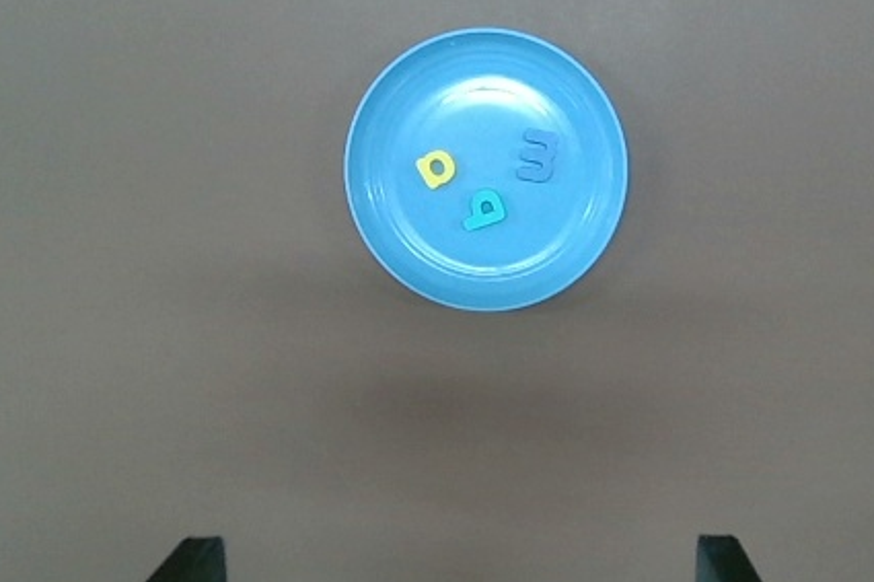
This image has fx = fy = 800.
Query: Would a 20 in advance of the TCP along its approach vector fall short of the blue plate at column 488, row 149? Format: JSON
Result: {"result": false}
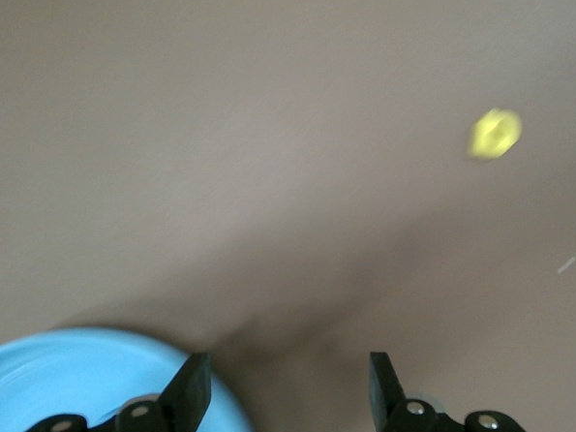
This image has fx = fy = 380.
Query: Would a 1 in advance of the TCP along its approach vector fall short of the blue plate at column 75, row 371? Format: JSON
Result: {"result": true}
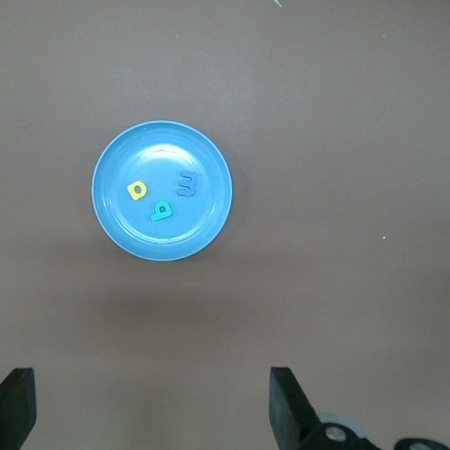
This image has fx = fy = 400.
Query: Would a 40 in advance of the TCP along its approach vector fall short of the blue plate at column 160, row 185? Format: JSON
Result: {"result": false}
